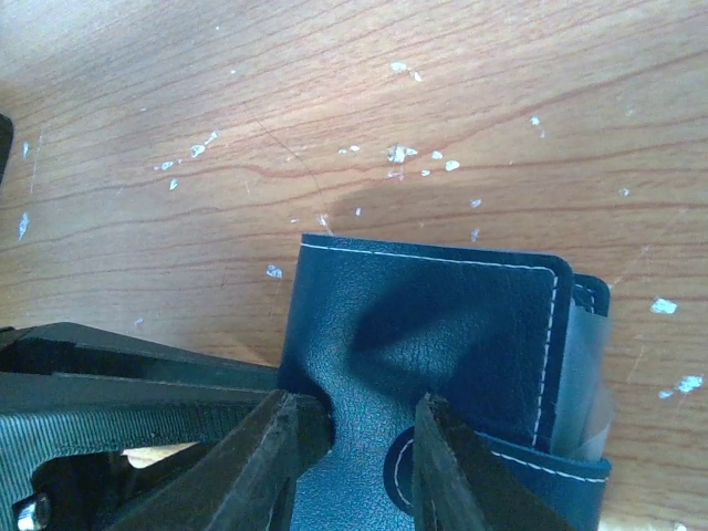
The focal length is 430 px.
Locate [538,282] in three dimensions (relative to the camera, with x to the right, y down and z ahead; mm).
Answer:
(40, 4, 93)

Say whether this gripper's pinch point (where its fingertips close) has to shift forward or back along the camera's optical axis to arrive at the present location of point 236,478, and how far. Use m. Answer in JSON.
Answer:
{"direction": "back", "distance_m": 0.039}

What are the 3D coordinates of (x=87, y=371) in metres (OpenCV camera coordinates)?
(-0.072, 0.029, 0.117)

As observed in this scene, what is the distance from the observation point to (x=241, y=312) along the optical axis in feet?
0.493

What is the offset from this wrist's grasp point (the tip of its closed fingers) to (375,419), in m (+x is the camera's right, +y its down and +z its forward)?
(0.004, 0.007, 0.014)

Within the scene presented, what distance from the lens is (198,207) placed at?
162 millimetres

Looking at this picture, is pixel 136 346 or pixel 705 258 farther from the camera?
pixel 136 346

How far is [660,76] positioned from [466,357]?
8.2 centimetres

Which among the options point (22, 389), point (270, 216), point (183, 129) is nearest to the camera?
point (22, 389)

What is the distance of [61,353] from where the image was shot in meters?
0.115

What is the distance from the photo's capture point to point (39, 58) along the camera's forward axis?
0.215 meters

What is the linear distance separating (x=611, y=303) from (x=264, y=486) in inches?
3.46

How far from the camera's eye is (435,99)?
0.126 meters

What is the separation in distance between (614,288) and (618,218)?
0.67 inches

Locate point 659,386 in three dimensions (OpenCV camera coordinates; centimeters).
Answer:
(7.1, 2.8, 9.9)

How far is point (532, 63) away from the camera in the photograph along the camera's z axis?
0.116 m

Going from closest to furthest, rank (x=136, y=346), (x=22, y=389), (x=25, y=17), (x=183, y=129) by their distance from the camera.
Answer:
(x=22, y=389), (x=136, y=346), (x=183, y=129), (x=25, y=17)

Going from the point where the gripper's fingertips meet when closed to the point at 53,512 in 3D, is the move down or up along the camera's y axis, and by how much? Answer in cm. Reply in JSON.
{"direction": "down", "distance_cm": 1.9}

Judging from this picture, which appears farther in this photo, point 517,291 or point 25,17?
point 25,17

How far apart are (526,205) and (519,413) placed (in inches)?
2.08

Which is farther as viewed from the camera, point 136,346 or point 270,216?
point 270,216

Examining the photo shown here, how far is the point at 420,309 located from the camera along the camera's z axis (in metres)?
0.106

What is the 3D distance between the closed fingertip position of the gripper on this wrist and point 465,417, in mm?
24

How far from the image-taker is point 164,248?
0.552ft

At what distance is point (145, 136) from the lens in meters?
0.177

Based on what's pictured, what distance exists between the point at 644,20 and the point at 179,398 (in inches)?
5.63

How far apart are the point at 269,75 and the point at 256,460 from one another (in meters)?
0.131
